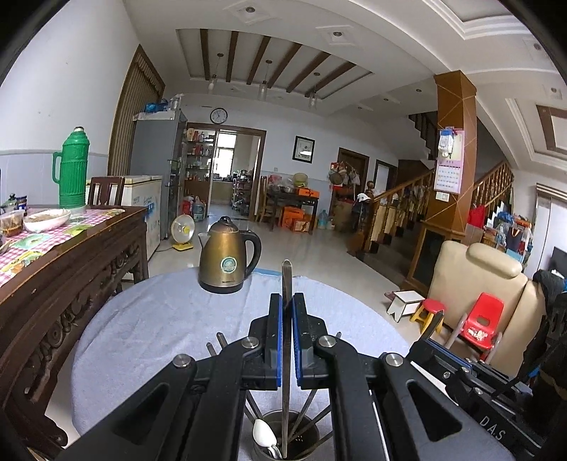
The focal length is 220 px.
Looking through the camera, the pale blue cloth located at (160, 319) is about 18.3 inches away.
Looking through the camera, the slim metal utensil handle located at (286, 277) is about 4.6 inches away.
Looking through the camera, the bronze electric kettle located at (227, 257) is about 25.1 inches away.
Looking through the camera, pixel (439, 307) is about 57.1 inches away.
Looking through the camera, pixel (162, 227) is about 100.3 inches away.
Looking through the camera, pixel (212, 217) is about 166.0 inches away.
